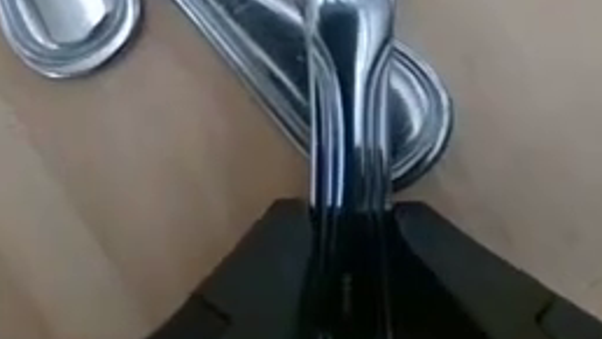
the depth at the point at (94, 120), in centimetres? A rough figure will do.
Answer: I'd estimate 10cm.
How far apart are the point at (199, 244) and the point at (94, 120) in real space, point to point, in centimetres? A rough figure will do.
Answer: Roughly 2cm in a straight line.
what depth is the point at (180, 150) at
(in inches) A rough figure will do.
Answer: Looks like 4in.
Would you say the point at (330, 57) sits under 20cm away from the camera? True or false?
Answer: true
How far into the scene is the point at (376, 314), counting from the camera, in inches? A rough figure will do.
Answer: I'd estimate 4in.
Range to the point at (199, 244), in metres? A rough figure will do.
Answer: About 0.10m from the camera.
